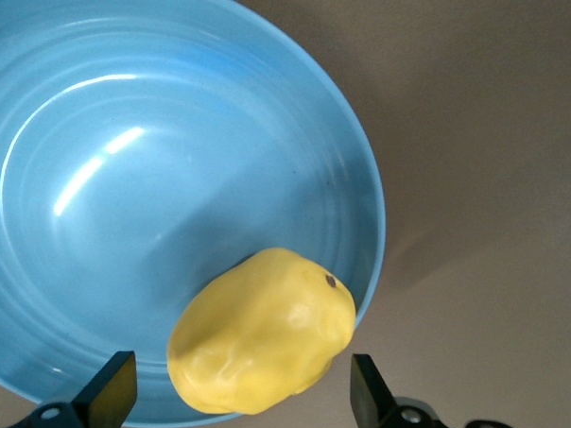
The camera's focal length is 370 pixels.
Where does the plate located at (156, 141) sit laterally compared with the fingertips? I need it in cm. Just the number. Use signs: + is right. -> -3.8
